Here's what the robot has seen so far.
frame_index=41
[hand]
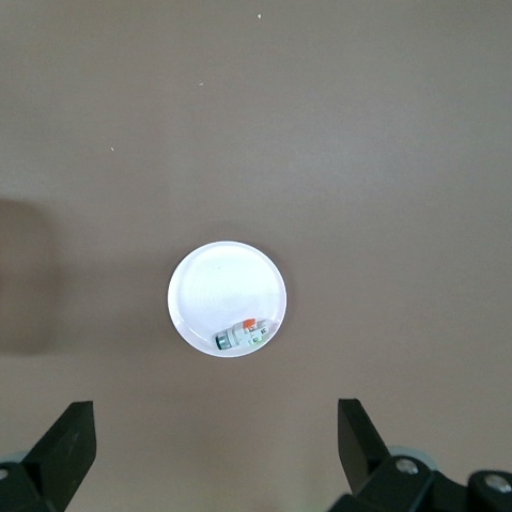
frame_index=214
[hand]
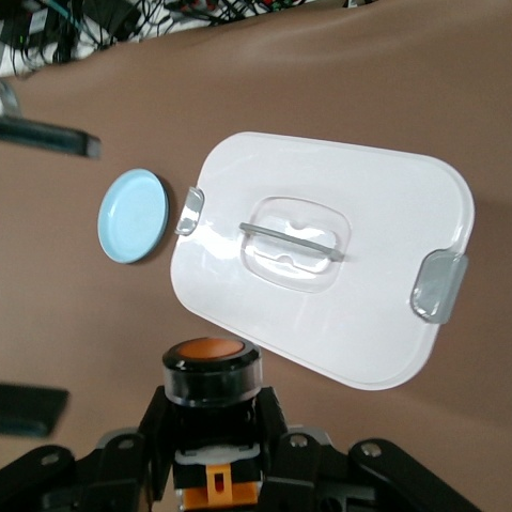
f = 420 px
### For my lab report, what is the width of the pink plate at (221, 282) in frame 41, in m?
0.186 m.

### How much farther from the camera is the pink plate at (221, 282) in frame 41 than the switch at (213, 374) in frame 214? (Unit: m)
0.524 m.

